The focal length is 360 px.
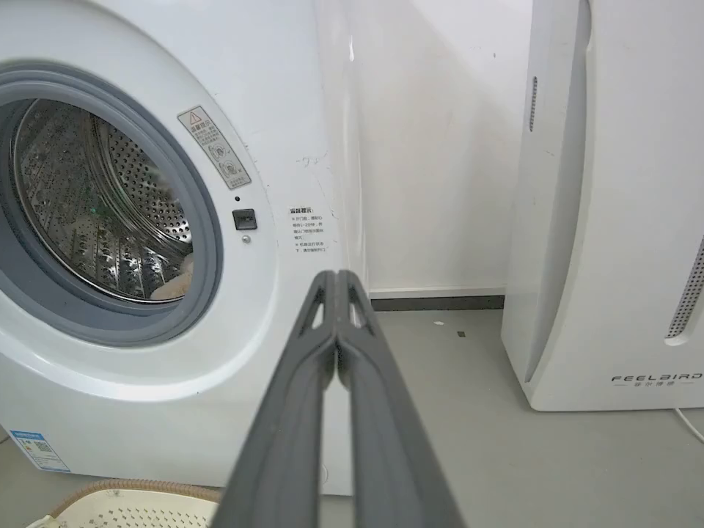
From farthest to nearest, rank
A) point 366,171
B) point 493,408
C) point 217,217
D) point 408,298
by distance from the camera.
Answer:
1. point 408,298
2. point 366,171
3. point 493,408
4. point 217,217

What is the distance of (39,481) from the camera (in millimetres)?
624

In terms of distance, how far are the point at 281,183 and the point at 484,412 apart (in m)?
0.61

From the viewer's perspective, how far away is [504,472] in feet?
1.95

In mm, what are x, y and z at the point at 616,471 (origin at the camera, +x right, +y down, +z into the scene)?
(418, 329, 579)

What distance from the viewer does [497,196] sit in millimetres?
841

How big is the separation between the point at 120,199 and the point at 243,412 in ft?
1.59

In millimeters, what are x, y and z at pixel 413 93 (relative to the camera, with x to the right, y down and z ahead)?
(127, -356, 754)

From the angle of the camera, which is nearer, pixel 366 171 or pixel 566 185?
pixel 566 185

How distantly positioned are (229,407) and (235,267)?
0.680 ft

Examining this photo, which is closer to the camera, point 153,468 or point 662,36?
point 662,36

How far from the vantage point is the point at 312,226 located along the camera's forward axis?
341 mm

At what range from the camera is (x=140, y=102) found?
315mm

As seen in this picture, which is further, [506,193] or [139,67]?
[506,193]

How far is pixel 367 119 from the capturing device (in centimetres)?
78.2

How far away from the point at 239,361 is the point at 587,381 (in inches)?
22.48

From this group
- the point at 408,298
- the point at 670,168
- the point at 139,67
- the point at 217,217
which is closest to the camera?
the point at 139,67

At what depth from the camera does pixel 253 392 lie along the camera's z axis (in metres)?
0.45

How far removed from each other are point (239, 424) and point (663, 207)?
0.62 m

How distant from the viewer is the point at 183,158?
0.34 m

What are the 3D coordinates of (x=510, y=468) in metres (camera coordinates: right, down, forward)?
(0.258, 0.336, 0.601)

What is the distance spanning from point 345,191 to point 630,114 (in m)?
0.34

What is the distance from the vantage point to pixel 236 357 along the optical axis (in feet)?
1.47
